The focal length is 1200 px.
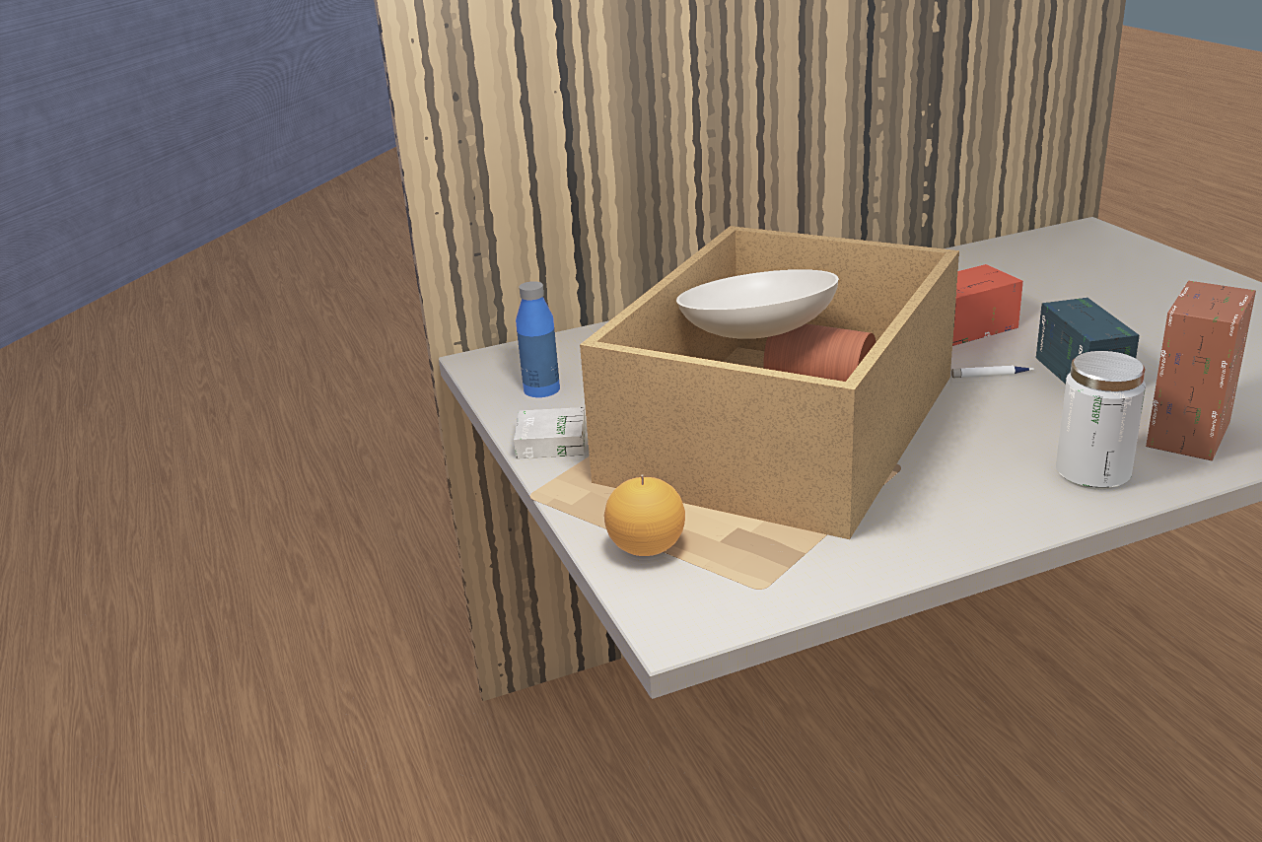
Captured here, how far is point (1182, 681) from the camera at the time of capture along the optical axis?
74.72 inches

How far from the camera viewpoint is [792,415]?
1.178 meters

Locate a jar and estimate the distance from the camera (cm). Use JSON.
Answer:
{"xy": [1100, 419], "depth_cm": 122.5}

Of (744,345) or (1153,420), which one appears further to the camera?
(744,345)

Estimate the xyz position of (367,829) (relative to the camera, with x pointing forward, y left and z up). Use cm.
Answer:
(172.4, 38.0, -58.9)

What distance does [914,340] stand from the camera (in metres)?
1.314

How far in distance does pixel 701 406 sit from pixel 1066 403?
0.386m

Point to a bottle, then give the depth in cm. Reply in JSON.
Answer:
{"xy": [536, 342], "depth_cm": 150.3}

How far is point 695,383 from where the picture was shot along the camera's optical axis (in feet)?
3.984

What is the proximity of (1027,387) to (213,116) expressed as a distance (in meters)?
3.391

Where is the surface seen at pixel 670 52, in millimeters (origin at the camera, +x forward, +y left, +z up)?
(1614, -54, 497)

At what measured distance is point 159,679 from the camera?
2.053 metres

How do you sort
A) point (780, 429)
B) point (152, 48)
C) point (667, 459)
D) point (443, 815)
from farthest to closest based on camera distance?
point (152, 48), point (443, 815), point (667, 459), point (780, 429)

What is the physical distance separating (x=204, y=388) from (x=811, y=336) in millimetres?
2143

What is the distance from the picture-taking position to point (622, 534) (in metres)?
1.173

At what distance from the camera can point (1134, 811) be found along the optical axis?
5.479ft

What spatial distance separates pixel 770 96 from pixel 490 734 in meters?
1.060

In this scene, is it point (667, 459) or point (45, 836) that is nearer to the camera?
point (667, 459)

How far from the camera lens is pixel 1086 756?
176.8cm
